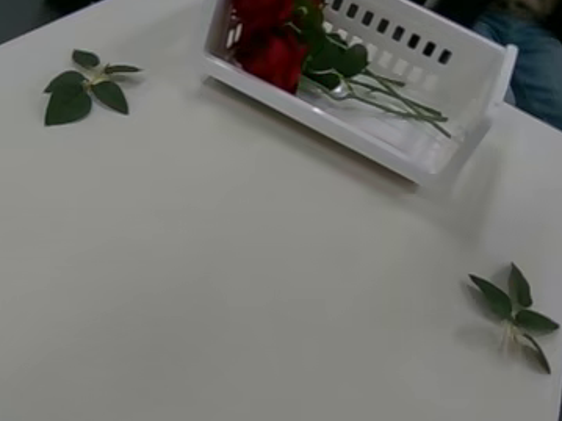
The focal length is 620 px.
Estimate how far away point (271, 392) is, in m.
0.502
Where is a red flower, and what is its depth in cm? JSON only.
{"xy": [281, 60], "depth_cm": 74.0}
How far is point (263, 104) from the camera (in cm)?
79.5
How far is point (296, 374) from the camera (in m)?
0.522
